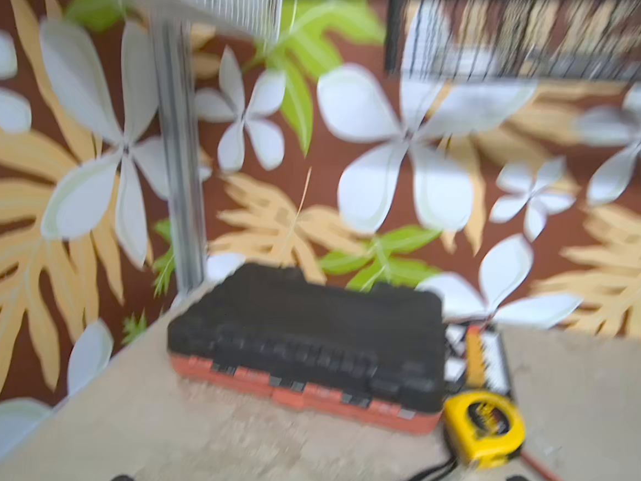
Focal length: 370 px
Keeping the yellow tape measure @ [483, 420] where it is, which way must the black plastic tool case @ [359, 342] be moved to reach it, right or left?

right

Measured from the black plastic tool case @ [359, 342], is the yellow tape measure @ [483, 420] up or down in the camera frame?

down

